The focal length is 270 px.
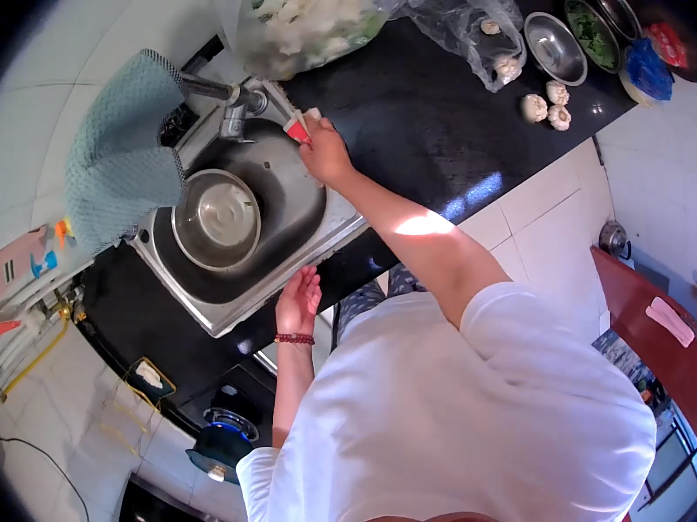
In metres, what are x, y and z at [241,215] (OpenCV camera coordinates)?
(-0.274, -0.117, 0.641)

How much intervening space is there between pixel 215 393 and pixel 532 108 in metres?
1.223

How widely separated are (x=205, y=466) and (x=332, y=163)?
984 millimetres

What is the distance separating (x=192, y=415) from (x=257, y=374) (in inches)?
20.11

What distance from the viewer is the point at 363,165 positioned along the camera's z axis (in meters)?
0.505

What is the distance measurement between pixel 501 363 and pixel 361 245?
0.402 meters

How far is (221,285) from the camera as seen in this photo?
27.50 inches

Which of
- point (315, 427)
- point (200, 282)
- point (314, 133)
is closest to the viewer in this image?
point (315, 427)

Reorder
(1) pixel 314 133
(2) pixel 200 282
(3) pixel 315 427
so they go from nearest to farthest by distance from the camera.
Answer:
(3) pixel 315 427, (1) pixel 314 133, (2) pixel 200 282

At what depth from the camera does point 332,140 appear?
38.5cm

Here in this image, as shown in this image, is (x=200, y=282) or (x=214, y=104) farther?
(x=200, y=282)

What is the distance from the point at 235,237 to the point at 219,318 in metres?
0.211

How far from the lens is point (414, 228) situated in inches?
12.39

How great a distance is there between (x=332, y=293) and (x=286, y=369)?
214 mm

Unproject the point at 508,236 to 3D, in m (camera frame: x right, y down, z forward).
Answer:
(0.860, -0.141, 1.261)

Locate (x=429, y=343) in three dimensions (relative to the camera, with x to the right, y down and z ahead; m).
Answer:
(0.085, 0.087, 0.263)

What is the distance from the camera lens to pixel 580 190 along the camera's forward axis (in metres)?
1.095

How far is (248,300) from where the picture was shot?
1.929 feet

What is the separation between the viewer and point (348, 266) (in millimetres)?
560

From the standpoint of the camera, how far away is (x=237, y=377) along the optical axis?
2.380 ft

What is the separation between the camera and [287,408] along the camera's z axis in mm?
383

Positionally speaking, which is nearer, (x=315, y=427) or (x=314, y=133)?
(x=315, y=427)
